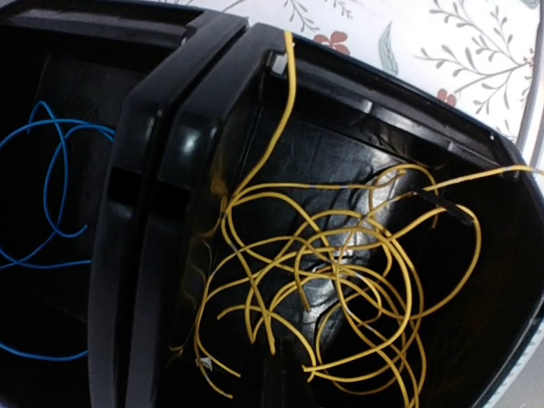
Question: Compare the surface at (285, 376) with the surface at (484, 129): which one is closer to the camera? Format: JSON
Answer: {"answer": "surface at (285, 376)"}

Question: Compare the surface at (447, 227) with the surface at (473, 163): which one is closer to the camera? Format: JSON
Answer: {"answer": "surface at (473, 163)"}

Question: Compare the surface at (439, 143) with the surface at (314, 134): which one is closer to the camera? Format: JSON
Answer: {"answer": "surface at (439, 143)"}

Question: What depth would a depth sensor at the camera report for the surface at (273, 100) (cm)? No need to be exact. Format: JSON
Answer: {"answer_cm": 11}

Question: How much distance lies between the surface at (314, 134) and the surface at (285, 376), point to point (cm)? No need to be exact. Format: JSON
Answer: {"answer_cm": 9}

